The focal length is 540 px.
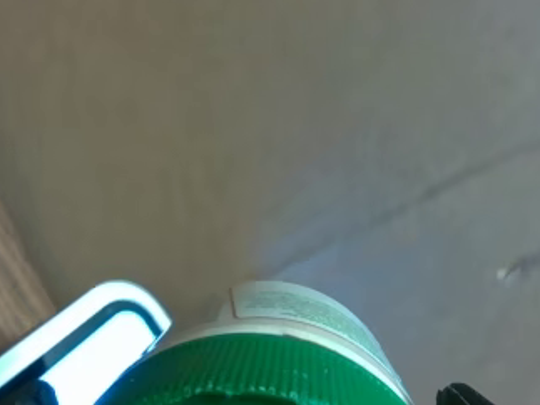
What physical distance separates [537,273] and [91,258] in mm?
223

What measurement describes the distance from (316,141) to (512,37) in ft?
0.297

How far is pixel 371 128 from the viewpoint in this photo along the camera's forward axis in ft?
0.800

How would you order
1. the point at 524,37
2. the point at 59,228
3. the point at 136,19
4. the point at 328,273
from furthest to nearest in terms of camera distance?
the point at 59,228 > the point at 136,19 > the point at 328,273 > the point at 524,37

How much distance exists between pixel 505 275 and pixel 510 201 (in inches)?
1.22

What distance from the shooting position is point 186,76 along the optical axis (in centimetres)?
27.3

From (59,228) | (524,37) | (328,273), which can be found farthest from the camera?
(59,228)

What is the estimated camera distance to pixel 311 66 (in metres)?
0.251

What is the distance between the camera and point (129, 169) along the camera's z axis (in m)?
0.287

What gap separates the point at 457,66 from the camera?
0.231 meters

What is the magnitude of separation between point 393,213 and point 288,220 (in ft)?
0.161

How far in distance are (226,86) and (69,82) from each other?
9.5 centimetres

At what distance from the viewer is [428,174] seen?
237 millimetres

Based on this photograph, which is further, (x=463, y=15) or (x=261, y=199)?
(x=261, y=199)

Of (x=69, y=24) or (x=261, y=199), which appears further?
(x=69, y=24)

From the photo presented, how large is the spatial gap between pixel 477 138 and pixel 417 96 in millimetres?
31

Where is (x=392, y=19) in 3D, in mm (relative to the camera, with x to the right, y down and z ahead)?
(53, -79, 238)

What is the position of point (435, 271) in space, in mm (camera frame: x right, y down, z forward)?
(72, 30, 239)

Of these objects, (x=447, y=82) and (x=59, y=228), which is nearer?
(x=447, y=82)

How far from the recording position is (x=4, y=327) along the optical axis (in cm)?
26.3

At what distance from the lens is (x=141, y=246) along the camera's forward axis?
288 millimetres

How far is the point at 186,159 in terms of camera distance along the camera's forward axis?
0.904 feet

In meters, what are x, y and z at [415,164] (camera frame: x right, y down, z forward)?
(0.063, -0.016, 0.239)
